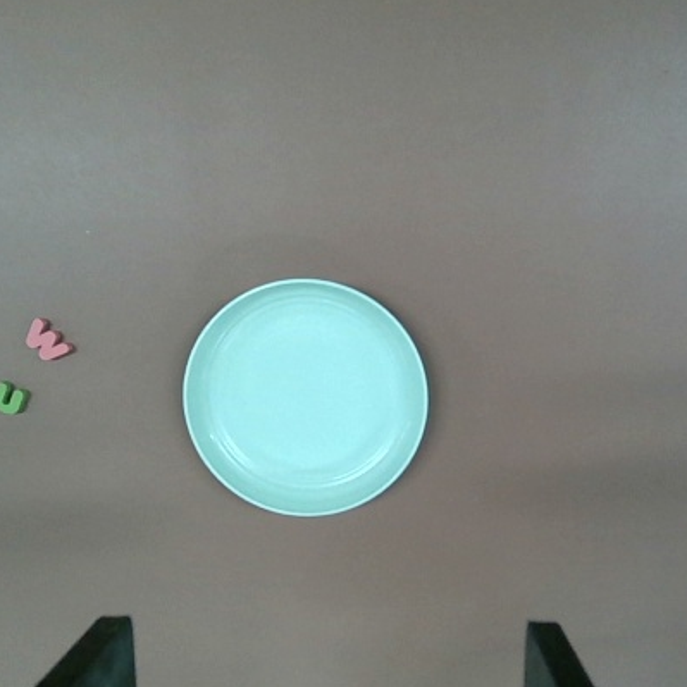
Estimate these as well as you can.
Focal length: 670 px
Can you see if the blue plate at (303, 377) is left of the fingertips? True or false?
true
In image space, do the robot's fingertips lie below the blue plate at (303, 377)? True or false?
true
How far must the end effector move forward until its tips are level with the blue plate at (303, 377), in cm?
40.1 cm
